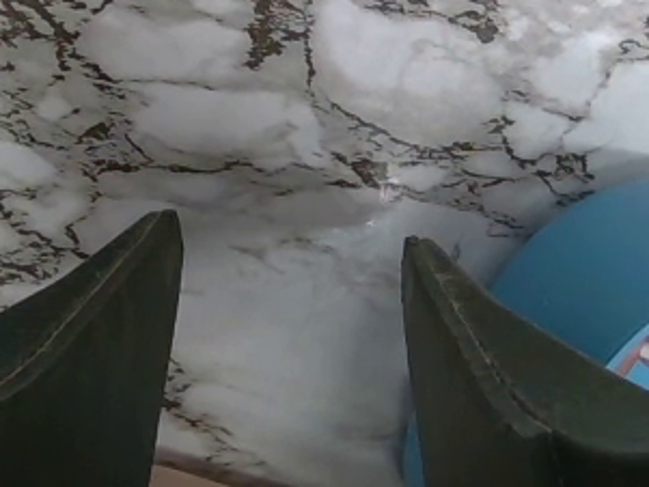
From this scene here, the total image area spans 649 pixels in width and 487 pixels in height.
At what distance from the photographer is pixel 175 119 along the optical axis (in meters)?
0.144

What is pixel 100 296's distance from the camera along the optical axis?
108mm

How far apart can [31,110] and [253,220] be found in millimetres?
44

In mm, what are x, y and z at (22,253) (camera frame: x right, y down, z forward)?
(-53, 2, 149)

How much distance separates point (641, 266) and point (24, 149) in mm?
105

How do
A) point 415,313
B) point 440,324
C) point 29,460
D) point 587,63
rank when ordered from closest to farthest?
point 29,460, point 440,324, point 415,313, point 587,63

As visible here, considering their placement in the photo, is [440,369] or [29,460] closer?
[29,460]

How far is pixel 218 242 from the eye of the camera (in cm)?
15.7

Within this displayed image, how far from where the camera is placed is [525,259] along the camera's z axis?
161mm

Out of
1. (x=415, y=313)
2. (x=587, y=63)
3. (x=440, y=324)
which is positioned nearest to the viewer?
(x=440, y=324)

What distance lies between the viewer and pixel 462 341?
10.2 cm

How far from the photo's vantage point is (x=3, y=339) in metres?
0.094

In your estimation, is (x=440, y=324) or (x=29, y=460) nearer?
(x=29, y=460)

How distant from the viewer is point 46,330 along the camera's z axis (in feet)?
0.316

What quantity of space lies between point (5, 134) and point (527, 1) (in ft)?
0.309

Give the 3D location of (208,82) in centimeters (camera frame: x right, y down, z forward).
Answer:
(-2.0, -2.8, 14.3)

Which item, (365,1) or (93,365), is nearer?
(93,365)

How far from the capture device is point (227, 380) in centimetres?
17.2

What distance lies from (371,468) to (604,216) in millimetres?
77

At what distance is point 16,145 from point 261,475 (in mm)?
88

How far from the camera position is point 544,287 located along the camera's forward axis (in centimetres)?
15.3

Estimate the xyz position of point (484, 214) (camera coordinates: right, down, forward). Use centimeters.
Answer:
(3.2, -0.6, 16.8)

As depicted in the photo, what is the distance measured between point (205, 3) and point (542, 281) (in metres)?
0.077
